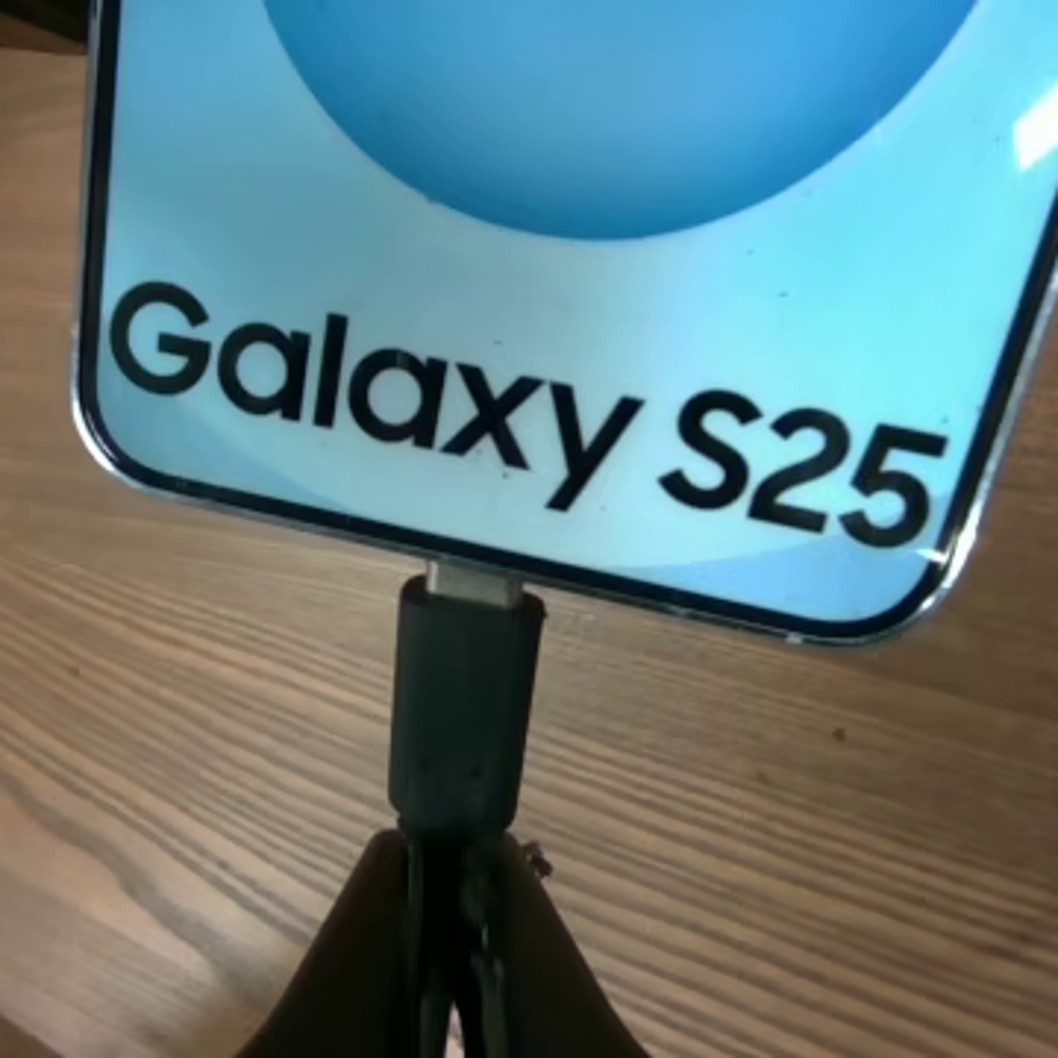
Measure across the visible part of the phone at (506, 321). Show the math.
Real span ≈ 7.0 cm
Endpoints: (80, 321), (1044, 321)
Span in the image = 1044 - 80 = 964 px
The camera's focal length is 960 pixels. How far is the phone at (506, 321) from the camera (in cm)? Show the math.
Distance from the camera = focal length · real span / span in the image = 960 · 7.0 / 964 = 7.0 cm
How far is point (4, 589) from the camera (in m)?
0.49
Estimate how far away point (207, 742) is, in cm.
41.2
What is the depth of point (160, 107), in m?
0.07
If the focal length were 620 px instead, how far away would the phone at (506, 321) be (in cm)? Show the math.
Distance from the camera = focal length · real span / span in the image = 620 · 7.0 / 964 = 4.5 cm
